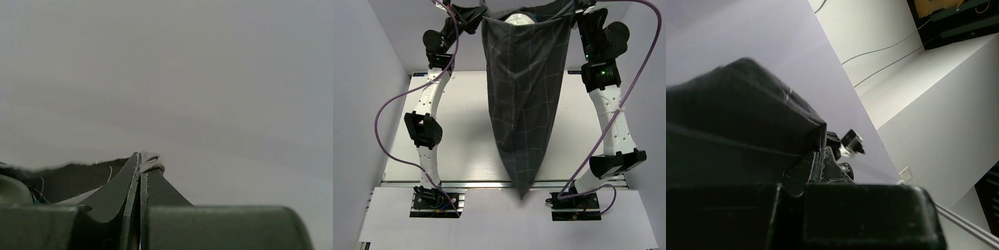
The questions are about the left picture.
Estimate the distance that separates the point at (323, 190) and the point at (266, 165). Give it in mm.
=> They're about 114 millimeters apart.
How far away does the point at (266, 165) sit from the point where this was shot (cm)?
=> Maybe 50.0 centimeters.
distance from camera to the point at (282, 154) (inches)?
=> Estimated at 19.3 inches.
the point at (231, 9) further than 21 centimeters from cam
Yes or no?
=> yes
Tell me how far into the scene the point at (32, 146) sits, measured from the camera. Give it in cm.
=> Its depth is about 52.5 centimeters.
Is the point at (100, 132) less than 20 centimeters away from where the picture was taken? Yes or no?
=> no
